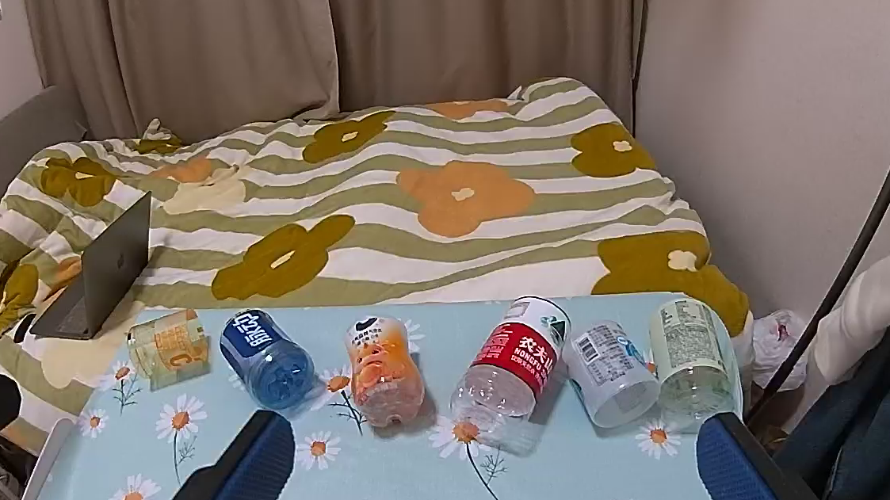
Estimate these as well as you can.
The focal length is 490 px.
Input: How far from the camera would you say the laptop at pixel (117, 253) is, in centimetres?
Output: Approx. 79.5 cm
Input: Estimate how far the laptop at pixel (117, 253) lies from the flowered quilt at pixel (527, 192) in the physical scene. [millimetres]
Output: Approx. 895 mm
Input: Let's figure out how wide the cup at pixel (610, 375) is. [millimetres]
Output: Approx. 58 mm
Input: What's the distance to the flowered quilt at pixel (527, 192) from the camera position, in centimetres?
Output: Approx. 102.6 cm
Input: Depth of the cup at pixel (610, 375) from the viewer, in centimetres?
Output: Approx. 37.1 cm
